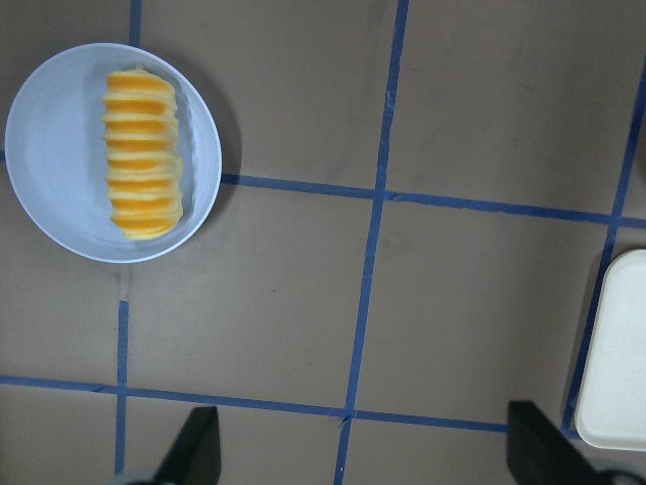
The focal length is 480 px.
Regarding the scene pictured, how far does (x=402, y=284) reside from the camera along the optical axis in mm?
489

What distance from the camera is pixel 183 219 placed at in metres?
0.470

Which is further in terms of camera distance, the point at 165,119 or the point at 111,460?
the point at 111,460

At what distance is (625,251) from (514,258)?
11.3cm

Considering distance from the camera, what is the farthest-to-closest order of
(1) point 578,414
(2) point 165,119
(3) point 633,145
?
1. (1) point 578,414
2. (3) point 633,145
3. (2) point 165,119

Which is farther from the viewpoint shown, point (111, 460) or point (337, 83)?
point (111, 460)

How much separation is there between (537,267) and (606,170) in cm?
11.5

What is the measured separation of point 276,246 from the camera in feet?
1.583

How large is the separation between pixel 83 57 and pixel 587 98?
1.543ft

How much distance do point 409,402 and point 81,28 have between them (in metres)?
0.498

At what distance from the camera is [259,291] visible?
0.492 metres

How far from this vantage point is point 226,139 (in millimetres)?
463

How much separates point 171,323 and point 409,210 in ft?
0.897

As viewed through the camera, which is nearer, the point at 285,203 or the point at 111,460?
the point at 285,203

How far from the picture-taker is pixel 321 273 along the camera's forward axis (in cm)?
48.7

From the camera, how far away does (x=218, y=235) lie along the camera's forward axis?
482 mm

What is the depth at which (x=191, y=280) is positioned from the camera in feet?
1.611

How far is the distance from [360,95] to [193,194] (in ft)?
0.617

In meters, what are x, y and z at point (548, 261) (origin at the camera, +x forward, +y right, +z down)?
(0.483, 0.230, 0.019)

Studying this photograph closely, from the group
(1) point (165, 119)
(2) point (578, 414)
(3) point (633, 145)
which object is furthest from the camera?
(2) point (578, 414)

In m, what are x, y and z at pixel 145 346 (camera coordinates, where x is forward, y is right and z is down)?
(0.505, -0.188, 0.110)

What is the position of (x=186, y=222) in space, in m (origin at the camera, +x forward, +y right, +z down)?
(0.467, -0.134, -0.020)

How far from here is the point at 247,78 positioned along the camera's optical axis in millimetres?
450
